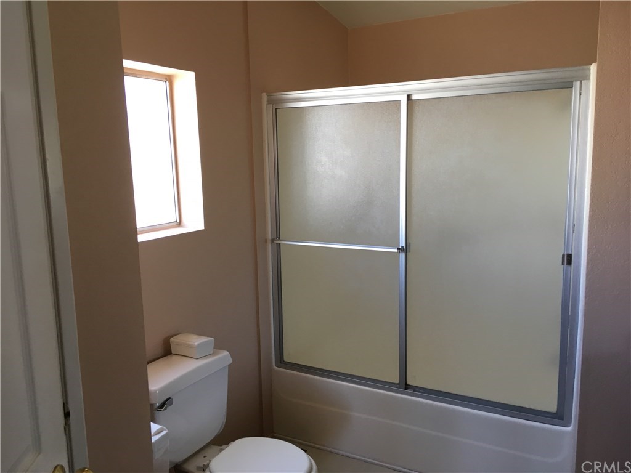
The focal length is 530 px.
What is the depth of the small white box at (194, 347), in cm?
219.6
